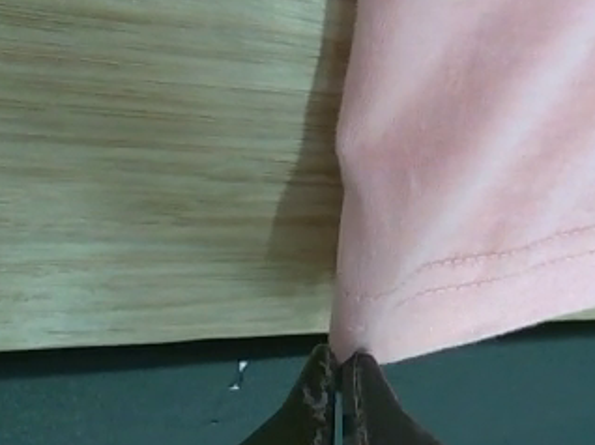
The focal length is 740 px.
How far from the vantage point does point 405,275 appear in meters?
0.140

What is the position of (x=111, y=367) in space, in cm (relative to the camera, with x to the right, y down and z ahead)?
(-3.7, 2.9, 14.7)

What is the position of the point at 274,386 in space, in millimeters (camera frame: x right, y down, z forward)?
(-5, 36, 161)

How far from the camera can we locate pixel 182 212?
0.132 m

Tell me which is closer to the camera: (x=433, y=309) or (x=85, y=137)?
(x=85, y=137)

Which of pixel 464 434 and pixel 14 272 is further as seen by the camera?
pixel 464 434

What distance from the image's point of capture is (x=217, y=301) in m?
0.146

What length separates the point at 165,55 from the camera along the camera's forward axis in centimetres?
11.5

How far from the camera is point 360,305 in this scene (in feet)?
0.457

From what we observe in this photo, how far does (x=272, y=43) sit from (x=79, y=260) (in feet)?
0.165

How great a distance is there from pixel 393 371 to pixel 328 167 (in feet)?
0.187

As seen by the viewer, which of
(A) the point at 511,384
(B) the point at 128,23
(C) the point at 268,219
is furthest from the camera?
(A) the point at 511,384

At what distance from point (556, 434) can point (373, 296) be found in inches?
4.31

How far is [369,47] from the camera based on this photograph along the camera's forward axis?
118 millimetres

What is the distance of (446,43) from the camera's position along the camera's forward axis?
0.122m

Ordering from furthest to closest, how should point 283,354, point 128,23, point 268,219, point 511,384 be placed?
point 511,384
point 283,354
point 268,219
point 128,23

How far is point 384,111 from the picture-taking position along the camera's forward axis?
12.5cm

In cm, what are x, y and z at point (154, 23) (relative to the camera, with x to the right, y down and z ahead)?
(-2.1, -2.9, 11.2)

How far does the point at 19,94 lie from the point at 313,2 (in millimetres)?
46

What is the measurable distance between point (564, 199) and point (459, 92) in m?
0.036

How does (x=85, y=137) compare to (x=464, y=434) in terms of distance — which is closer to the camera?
(x=85, y=137)

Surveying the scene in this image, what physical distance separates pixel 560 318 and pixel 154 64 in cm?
12.1

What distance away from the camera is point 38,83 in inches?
4.41
